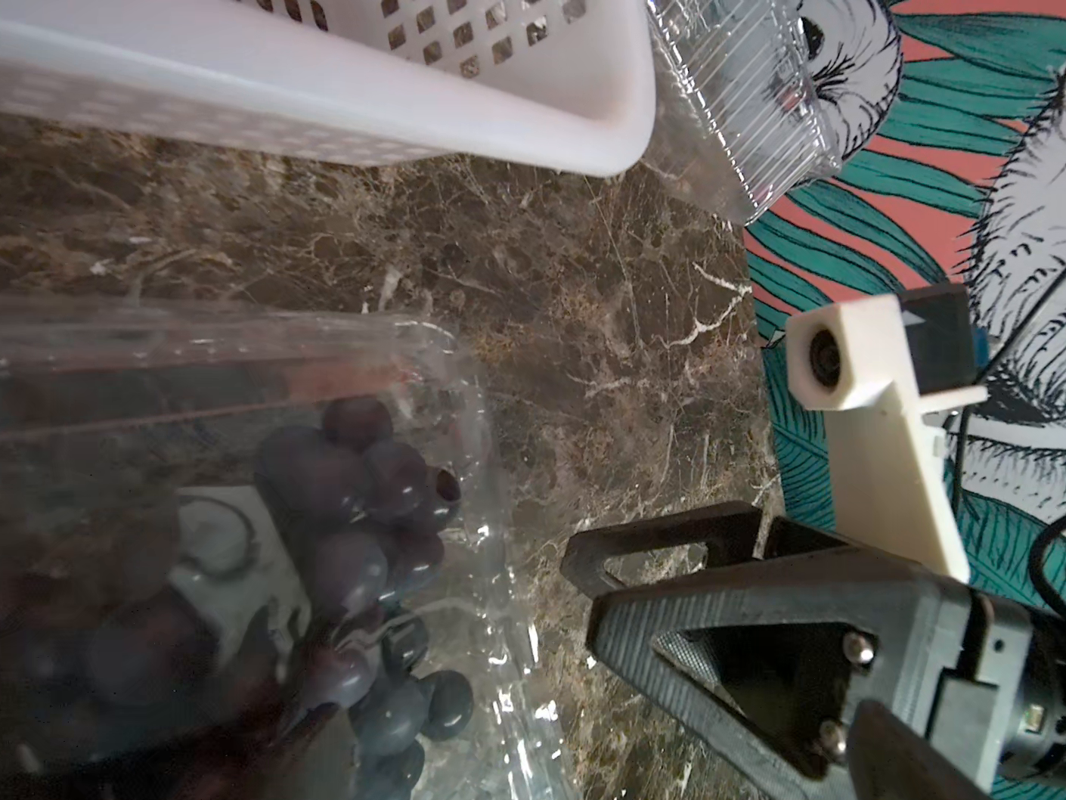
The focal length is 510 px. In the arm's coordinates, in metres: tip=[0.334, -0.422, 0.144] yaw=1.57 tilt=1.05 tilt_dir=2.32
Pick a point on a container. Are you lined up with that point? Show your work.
Container: pixel (125, 508)
Going straight down, the gripper lands at: (306, 642)
Offset right in the picture ≈ -0.050 m
Offset up in the picture ≈ 0.041 m
Picture right, in the arm's axes = (cos(yaw), sin(yaw)) = (cos(1.57), sin(1.57)) = (0.001, 1.000)
Picture up, in the arm's axes = (-sin(yaw), cos(yaw)) = (-1.000, 0.001)
Move = offset right × picture right + offset up × picture up = -0.050 × (0.001, 1.000) + 0.041 × (-1.000, 0.001) = (-0.041, -0.050) m
New position = tip + move = (0.334, -0.422) + (-0.041, -0.050) = (0.293, -0.472) m
Distance to move = √((-0.041)² + (-0.050)²) = 0.065 m
Lined up (within 0.02 m)? 0.065 ≥ 0.02, so no
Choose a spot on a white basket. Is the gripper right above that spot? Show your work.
White basket: pixel (367, 83)
Going straight down, the gripper lands at: (306, 642)
Offset right in the picture ≈ -0.044 m (measured parallel to the ground, though from here the point appears right of the landing spot)
Offset up in the picture ≈ 0.106 m
Picture right, in the arm's axes = (cos(yaw), sin(yaw)) = (cos(1.57), sin(1.57)) = (0.001, 1.000)
Picture up, in the arm's axes = (-sin(yaw), cos(yaw)) = (-1.000, 0.001)
Move = offset right × picture right + offset up × picture up = -0.044 × (0.001, 1.000) + 0.106 × (-1.000, 0.001) = (-0.106, -0.044) m
New position = tip + move = (0.334, -0.422) + (-0.106, -0.044) = (0.228, -0.466) m
Distance to move = √((-0.106)² + (-0.044)²) = 0.115 m
Lined up (within 0.02 m)? 0.115 ≥ 0.02, so no
